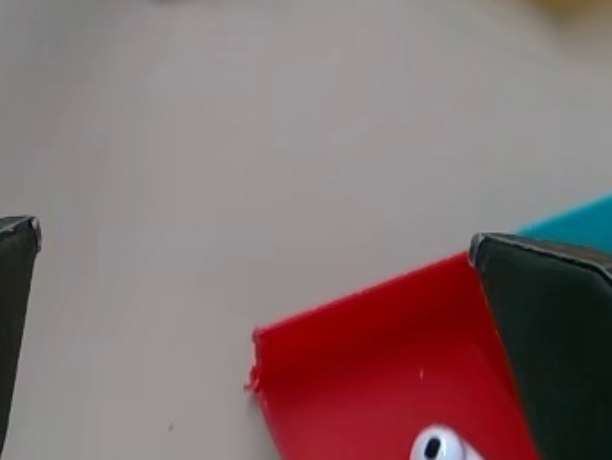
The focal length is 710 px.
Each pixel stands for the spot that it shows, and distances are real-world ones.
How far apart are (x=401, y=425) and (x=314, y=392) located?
2.6 centimetres

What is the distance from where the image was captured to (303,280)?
0.806ft

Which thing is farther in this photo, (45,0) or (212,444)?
(45,0)

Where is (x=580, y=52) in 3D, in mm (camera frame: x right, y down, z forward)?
(111, -73, 306)

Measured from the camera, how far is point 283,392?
0.219 meters

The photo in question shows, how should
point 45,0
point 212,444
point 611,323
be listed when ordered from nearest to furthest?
1. point 611,323
2. point 212,444
3. point 45,0

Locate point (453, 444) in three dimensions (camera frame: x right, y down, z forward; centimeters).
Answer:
(3.9, 5.8, 20.2)

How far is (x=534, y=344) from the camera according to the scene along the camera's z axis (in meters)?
0.092

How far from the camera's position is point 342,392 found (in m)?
0.219

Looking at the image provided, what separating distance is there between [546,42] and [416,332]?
0.151 m

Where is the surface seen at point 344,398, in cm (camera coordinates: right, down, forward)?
(1.1, 5.0, 21.8)

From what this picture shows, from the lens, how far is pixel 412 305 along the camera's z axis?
221mm

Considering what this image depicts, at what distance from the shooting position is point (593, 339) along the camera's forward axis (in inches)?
3.13

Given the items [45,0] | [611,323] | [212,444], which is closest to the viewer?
[611,323]

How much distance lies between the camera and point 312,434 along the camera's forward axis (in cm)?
21.2

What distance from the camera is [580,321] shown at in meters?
0.082

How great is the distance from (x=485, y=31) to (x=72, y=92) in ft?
0.590

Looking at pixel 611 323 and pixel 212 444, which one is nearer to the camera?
pixel 611 323

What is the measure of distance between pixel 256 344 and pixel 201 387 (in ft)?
0.104

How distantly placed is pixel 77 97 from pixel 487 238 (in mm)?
237

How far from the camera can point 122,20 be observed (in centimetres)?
32.7

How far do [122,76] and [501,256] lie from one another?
24.2 cm
